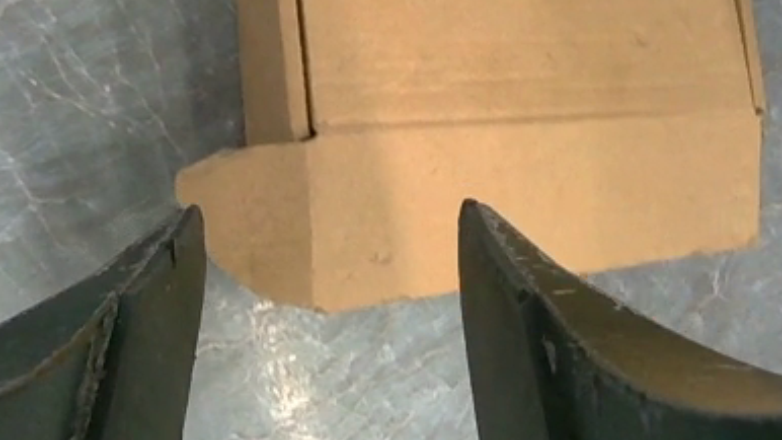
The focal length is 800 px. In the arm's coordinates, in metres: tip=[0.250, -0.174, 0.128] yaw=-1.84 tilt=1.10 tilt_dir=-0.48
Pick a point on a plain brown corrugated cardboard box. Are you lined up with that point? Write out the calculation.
Plain brown corrugated cardboard box: at (515, 31)
Where the gripper would land if lowered straight down: (224, 245)
Offset right in the picture ≈ 0.087 m
Offset up in the picture ≈ 0.067 m
Picture right, in the arm's axes = (cos(yaw), sin(yaw)) = (cos(-1.84), sin(-1.84)) = (-0.266, -0.964)
Picture up, in the arm's axes = (-sin(yaw), cos(yaw)) = (0.964, -0.266)
Move = offset right × picture right + offset up × picture up = 0.087 × (-0.266, -0.964) + 0.067 × (0.964, -0.266) = (0.041, -0.102) m
Target = tip + move = (0.250, -0.174) + (0.041, -0.102) = (0.291, -0.276) m
Length of the move = √(0.041² + (-0.102)²) = 0.110 m
Lined up (within 0.02 m)? 0.110 ≥ 0.02, so no
